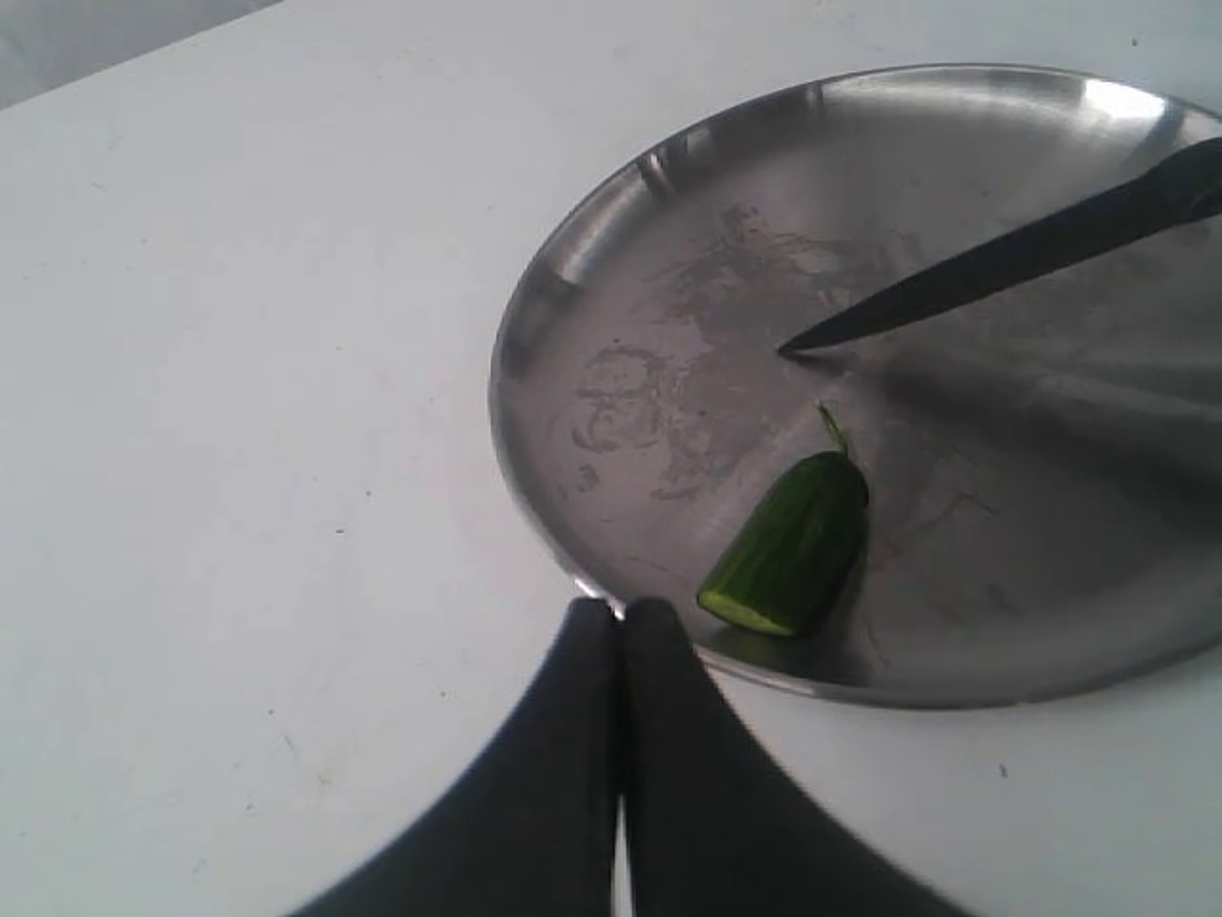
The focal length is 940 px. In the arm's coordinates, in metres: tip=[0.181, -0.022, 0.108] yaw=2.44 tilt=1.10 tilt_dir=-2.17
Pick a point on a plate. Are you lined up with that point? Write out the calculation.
Plate: pixel (1033, 428)
Going straight down, the gripper lands at: (720, 898)
Gap right in the image ≈ 0.093 m
Gap up in the image ≈ 0.109 m
Image right, in the arm's axes = (cos(yaw), sin(yaw)) = (cos(2.44), sin(2.44)) = (-0.764, 0.645)
Image up, in the arm's axes = (-sin(yaw), cos(yaw)) = (-0.645, -0.764)
Move = gap right · image right + gap up · image up = 0.093 · (-0.764, 0.645) + 0.109 · (-0.645, -0.764) = (-0.141, -0.023) m
New position = tip + move = (0.181, -0.022) + (-0.141, -0.023) = (0.040, -0.045) m
Distance to move = √((-0.141)² + (-0.023)²) = 0.143 m
Lined up (within 0.02 m)? 0.143 ≥ 0.02, so no
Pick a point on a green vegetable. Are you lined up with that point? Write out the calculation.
Green vegetable: pixel (778, 577)
Going straight down, the gripper lands at: (720, 898)
Gap right in the image ≈ 0.022 m
Gap up in the image ≈ 0.055 m
Image right, in the arm's axes = (cos(yaw), sin(yaw)) = (cos(2.44), sin(2.44)) = (-0.764, 0.645)
Image up, in the arm's axes = (-sin(yaw), cos(yaw)) = (-0.645, -0.764)
Move = gap right · image right + gap up · image up = 0.022 · (-0.764, 0.645) + 0.055 · (-0.645, -0.764) = (-0.052, -0.028) m
New position = tip + move = (0.181, -0.022) + (-0.052, -0.028) = (0.129, -0.050) m
Distance to move = √((-0.052)² + (-0.028)²) = 0.059 m
Lined up (within 0.02 m)? 0.059 ≥ 0.02, so no
